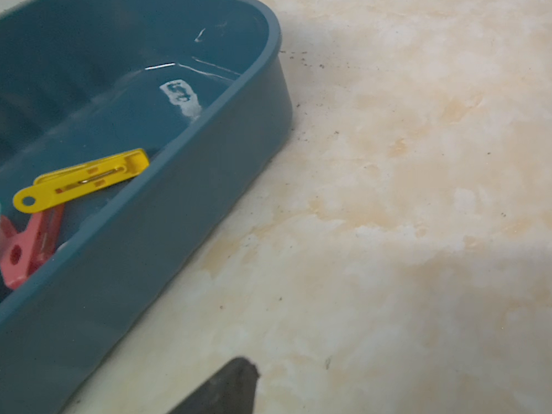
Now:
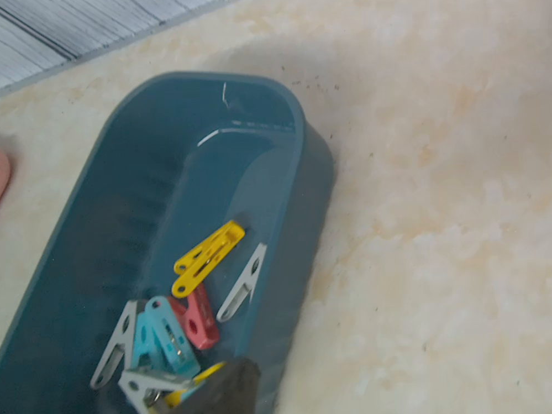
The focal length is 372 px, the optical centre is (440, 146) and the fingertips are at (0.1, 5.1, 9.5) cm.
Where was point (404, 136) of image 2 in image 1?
[379, 125]
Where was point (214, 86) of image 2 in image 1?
[191, 3]
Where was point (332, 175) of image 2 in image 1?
[284, 135]
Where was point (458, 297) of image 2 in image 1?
[391, 308]
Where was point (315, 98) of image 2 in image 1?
[295, 69]
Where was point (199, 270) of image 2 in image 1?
[66, 187]
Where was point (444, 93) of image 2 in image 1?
[434, 99]
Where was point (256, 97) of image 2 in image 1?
[232, 35]
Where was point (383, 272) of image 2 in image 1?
[306, 256]
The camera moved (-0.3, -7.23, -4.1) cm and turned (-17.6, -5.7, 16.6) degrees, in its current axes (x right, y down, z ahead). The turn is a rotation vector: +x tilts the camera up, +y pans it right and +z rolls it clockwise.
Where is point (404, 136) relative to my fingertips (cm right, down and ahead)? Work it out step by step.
In image 1: (379, 125)
Lens distortion: small
Corrected for the turn = (379, 125) rotated by (17.6, 5.7, -16.6) degrees = (393, 22)
Disparity in y = 22 - 136 = -114 px
Pixels from centre = 22 - 146 = -124 px
Depth = (focal length × move down - pixels from centre × move ahead) / disparity = (372 × (-7.23) - (-124) × (-4.1)) / (-114) = (-2689.56 - 508.4) / (-114) = -3197.96 / (-114) = 28.1 cm
Right of the camera = (x - centre x) × depth / focal length = (404 - 440) × 28.1 / 372 = -2.7 cm
Down from the camera = (y - centre y) × depth / focal length = (136 - 146) × 28.1 / 372 = -0.8 cm
From the fingertips = (right, down, depth) - fingertips = (-2.7, -0.8, 28.1) - (0.1, 5.1, 9.5) = (-2.8, -5.9, 18.6) cm
Between the fingers? no
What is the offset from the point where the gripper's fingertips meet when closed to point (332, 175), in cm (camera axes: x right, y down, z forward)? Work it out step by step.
In image 1: (284, 135)
Lens distortion: small
Corrected for the turn = (284, 135) rotated by (17.6, 5.7, -16.6) degrees = (307, 61)
Disparity in y = 61 - 175 = -114 px
Pixels from centre = 61 - 146 = -85 px
Depth = (focal length × move down - pixels from centre × move ahead) / disparity = (372 × (-7.23) - (-85) × (-4.1)) / (-114) = (-2689.56 - 348.5) / (-114) = -3038.06 / (-114) = 26.6 cm
Right of the camera ≈ -7.7 cm
Down from the camera ≈ 1.9 cm
From the fingertips = (right, down, depth) - fingertips = (-7.7, 1.9, 26.6) - (0.1, 5.1, 9.5) = (-7.8, -3.2, 17.1) cm
Between the fingers? no
